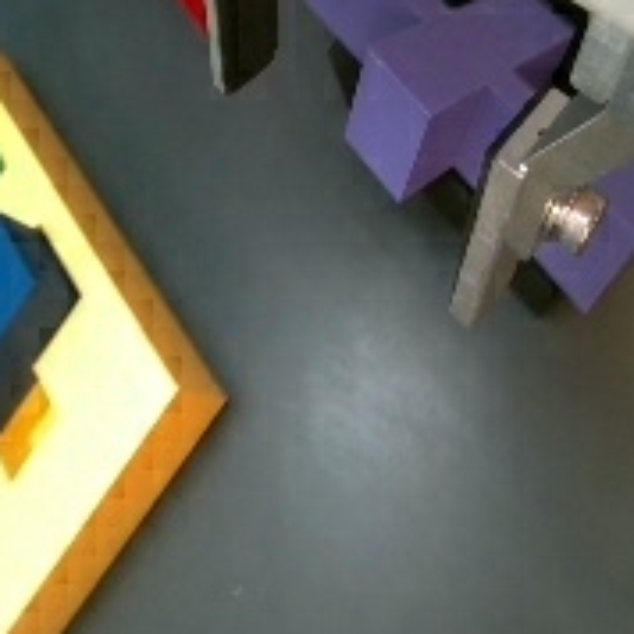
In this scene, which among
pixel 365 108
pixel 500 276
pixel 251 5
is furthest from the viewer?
pixel 365 108

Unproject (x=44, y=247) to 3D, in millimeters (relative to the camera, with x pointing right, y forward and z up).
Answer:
(-125, 254, 24)

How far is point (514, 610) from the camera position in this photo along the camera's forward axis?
0.240 meters

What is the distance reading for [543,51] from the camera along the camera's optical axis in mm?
215

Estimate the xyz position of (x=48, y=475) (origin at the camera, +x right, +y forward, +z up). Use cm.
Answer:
(-11.7, 24.5, -5.2)

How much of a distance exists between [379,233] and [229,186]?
8.5 cm

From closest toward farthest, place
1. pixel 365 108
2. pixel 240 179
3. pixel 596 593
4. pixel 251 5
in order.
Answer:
1. pixel 251 5
2. pixel 365 108
3. pixel 596 593
4. pixel 240 179

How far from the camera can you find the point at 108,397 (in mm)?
242

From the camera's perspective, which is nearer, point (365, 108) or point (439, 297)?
point (365, 108)

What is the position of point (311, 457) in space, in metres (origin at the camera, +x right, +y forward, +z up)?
(-0.003, 0.271, -0.050)

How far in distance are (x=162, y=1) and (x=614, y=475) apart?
12.01 inches

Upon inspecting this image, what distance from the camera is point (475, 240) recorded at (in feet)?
0.395

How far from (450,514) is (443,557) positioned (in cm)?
1.4

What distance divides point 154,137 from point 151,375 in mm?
127

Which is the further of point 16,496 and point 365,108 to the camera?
point 16,496

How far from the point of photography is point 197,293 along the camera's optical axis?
0.975 ft

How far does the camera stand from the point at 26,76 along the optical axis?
349 mm

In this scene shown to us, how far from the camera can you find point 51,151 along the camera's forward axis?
0.302 metres

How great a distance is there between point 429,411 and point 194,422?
10.9cm

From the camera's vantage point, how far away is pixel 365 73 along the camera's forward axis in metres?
0.191

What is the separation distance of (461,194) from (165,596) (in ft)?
0.665

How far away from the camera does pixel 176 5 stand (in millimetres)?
325

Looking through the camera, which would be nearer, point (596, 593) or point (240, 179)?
point (596, 593)
